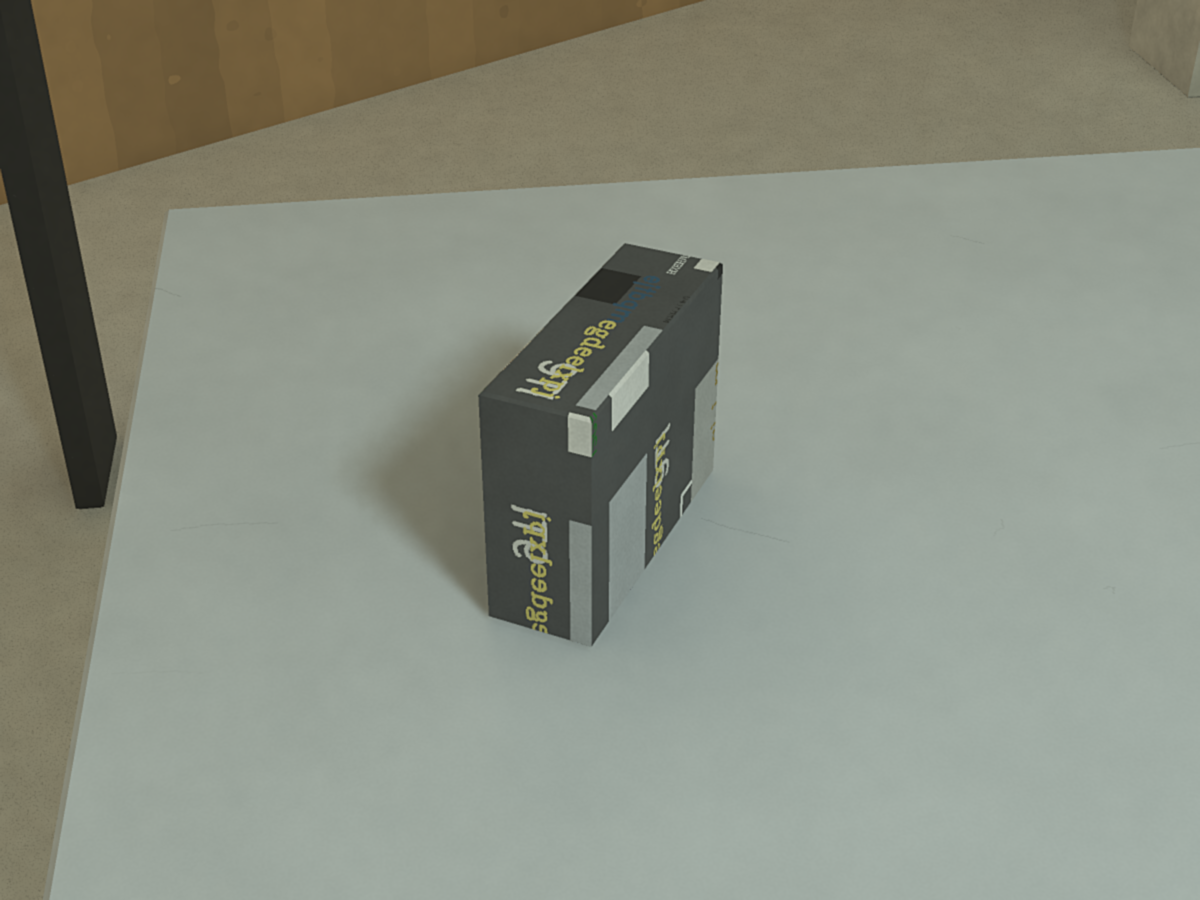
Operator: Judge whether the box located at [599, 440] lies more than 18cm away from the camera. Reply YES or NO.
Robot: YES
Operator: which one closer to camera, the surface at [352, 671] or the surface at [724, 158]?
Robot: the surface at [352, 671]
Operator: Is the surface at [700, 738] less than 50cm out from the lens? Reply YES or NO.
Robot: YES
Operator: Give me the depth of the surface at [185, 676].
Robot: Around 39.7cm.
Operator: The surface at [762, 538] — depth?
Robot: I'd estimate 44.3cm.
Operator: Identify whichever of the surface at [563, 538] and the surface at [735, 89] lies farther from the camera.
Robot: The surface at [735, 89] is the farther one.
